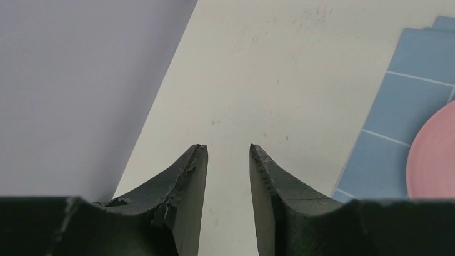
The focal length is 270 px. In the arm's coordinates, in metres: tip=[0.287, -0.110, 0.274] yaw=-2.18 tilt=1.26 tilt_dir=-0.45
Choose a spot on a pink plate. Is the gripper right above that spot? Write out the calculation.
Pink plate: pixel (449, 155)
Spot straight below the gripper: (311, 189)
Offset right in the picture ≈ 0.154 m
Offset up in the picture ≈ 0.029 m
Picture right, in the arm's axes = (cos(yaw), sin(yaw)) = (cos(-2.18), sin(-2.18)) = (-0.572, -0.820)
Picture up, in the arm's axes = (-sin(yaw), cos(yaw)) = (0.820, -0.572)
Move = offset right · picture right + offset up · picture up = 0.154 · (-0.572, -0.820) + 0.029 · (0.820, -0.572) = (-0.064, -0.143) m
Target = tip + move = (0.287, -0.110) + (-0.064, -0.143) = (0.223, -0.253) m
Length of the move = √((-0.064)² + (-0.143)²) = 0.157 m
Lined up (within 0.02 m)? 0.157 ≥ 0.02, so no
